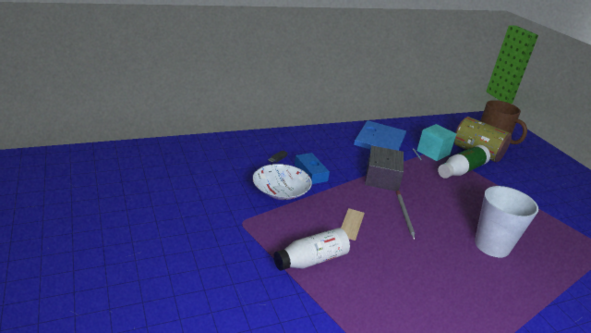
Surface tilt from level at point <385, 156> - 0°
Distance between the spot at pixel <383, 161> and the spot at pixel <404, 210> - 11.8 cm
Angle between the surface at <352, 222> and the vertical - 90°
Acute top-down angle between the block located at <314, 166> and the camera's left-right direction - 64°
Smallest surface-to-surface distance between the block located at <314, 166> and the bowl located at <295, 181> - 2.2 cm
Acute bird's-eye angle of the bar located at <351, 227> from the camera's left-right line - 72°
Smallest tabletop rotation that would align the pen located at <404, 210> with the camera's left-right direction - 89°
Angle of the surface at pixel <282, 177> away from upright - 50°
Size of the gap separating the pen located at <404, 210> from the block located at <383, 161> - 0.7 cm
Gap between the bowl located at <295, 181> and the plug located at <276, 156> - 5.7 cm
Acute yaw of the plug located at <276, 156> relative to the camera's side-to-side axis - 54°
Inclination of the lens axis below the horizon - 32°
